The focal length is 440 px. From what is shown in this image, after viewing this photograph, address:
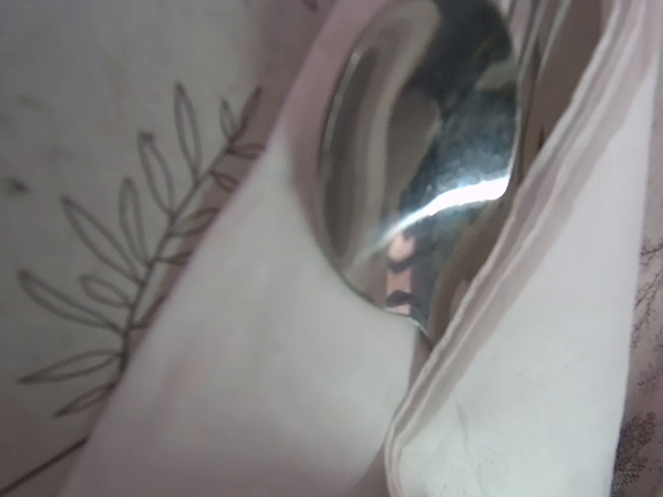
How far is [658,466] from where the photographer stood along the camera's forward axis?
159 millimetres

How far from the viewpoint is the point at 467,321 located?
0.255 ft

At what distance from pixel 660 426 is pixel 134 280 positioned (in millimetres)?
189

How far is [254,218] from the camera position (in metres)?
0.062

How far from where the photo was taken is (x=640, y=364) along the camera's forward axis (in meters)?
0.129

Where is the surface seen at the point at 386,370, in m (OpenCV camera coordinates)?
(0.010, 0.020, 0.074)

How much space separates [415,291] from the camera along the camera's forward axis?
0.231ft

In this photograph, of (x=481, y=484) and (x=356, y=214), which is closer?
(x=356, y=214)

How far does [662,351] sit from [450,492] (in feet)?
0.345

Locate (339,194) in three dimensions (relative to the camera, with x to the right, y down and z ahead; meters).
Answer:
(0.002, -0.007, 0.062)

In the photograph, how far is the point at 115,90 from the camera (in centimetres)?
5.5

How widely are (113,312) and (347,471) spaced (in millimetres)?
43

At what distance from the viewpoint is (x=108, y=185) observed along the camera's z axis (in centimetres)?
5.6

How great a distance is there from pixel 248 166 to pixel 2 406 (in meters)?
0.037

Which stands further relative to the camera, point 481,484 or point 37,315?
point 481,484

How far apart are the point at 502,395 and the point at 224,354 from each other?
56mm

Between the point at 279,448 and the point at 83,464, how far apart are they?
2.4 cm

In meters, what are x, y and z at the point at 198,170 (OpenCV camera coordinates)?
(-0.015, -0.008, 0.060)

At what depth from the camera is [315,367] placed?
0.226 ft

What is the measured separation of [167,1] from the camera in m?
0.055

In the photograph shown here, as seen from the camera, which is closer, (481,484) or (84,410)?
(84,410)
